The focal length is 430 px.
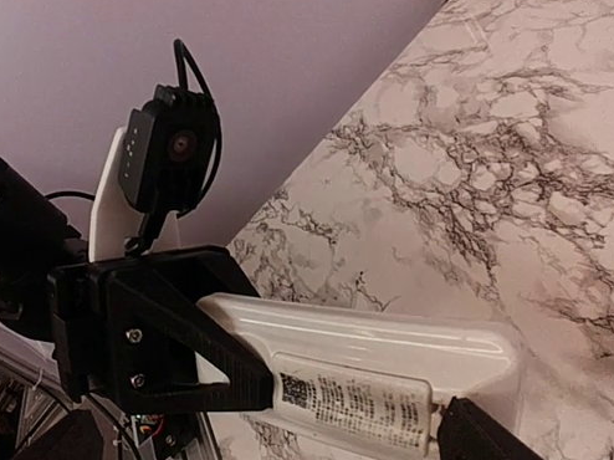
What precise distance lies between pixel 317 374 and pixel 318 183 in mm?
443

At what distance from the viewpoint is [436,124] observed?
46.5cm

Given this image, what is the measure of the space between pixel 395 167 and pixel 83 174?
17.17 inches

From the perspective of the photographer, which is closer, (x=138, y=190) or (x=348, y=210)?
(x=138, y=190)

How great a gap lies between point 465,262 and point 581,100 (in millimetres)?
197

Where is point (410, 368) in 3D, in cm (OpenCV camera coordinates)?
(2.9, 3.7, 11.0)

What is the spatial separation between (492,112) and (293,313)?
37.1cm

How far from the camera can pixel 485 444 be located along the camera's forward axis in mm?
77

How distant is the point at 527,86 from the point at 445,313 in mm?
259

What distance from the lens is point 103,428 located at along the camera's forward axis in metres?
0.538

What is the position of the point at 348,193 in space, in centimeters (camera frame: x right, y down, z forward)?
(4.9, -4.3, 50.0)

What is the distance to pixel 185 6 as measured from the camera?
0.535 metres

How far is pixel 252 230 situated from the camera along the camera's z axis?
0.595 metres

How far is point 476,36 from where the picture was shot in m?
0.506

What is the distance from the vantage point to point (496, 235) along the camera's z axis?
333mm

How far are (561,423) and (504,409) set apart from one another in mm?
177

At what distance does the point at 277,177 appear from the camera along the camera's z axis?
2.282 feet

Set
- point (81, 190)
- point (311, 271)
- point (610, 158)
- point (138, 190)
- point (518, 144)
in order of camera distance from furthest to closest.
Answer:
point (81, 190)
point (311, 271)
point (518, 144)
point (610, 158)
point (138, 190)

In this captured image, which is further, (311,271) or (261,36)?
(261,36)

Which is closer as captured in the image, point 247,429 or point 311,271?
point 247,429

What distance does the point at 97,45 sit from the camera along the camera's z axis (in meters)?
0.505

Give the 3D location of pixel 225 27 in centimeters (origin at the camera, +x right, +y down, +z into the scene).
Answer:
(-11.4, -29.5, 57.1)

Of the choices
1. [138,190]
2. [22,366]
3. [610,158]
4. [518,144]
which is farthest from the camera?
[22,366]
